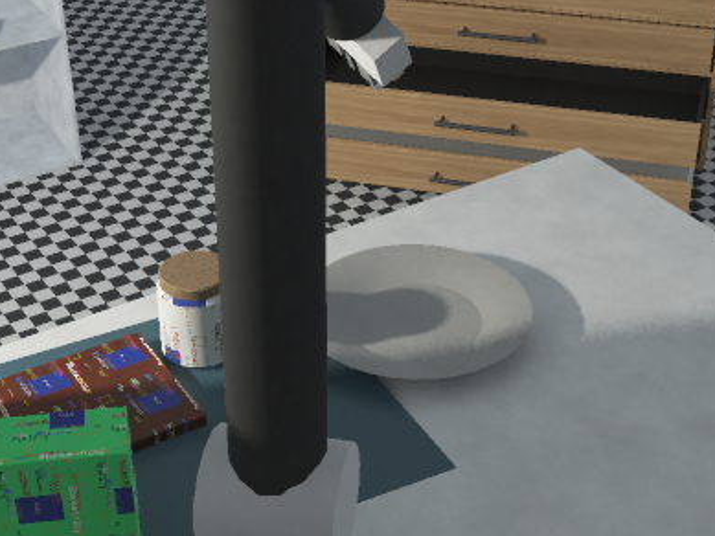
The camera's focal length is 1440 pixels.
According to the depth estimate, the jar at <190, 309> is 1.5 meters from the camera.
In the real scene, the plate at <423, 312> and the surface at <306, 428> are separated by 0.6 meters, point to point.
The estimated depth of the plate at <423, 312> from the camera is 1.6 meters.
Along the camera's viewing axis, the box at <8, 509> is 1.2 meters out.
